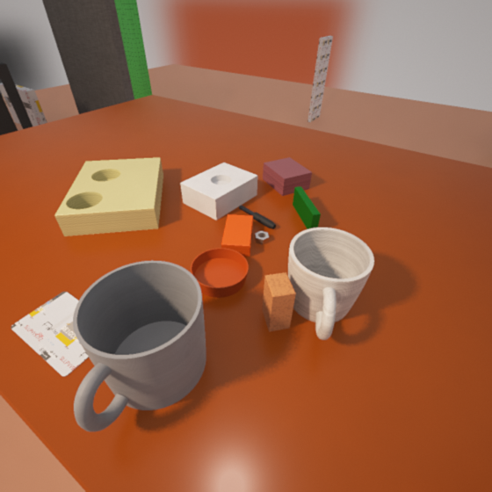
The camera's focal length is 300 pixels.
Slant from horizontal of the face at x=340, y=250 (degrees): 86
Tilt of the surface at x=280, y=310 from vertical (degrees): 0
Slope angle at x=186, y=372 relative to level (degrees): 88
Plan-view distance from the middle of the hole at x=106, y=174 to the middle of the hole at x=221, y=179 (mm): 172
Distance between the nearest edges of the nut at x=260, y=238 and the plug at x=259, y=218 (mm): 17
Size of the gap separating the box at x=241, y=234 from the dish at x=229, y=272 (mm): 7
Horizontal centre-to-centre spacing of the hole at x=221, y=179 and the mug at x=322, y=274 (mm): 224
